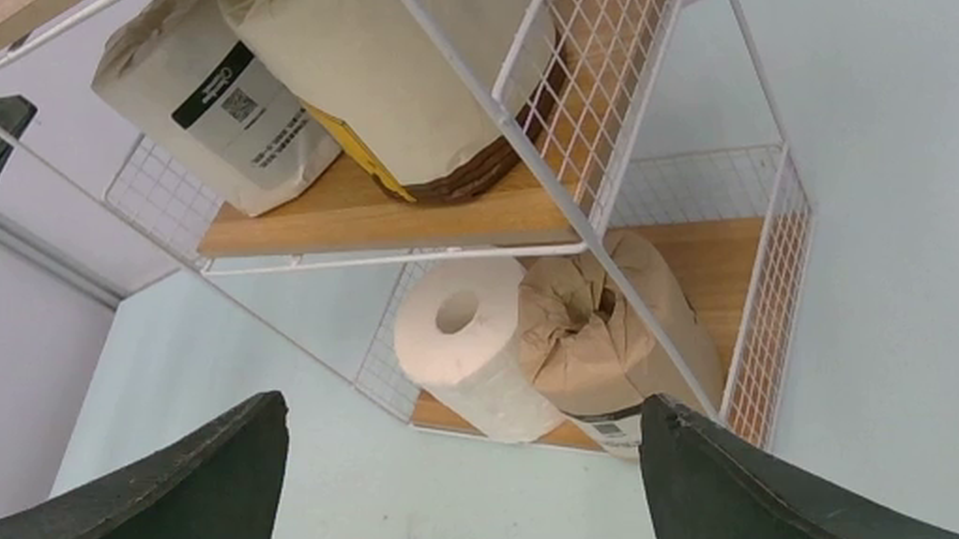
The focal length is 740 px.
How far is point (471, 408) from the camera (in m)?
0.500
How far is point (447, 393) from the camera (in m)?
0.487
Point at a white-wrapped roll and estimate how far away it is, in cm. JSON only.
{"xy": [177, 74], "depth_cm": 35.3}
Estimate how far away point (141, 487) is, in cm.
9.5
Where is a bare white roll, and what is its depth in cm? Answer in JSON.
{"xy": [455, 322], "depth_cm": 51.6}
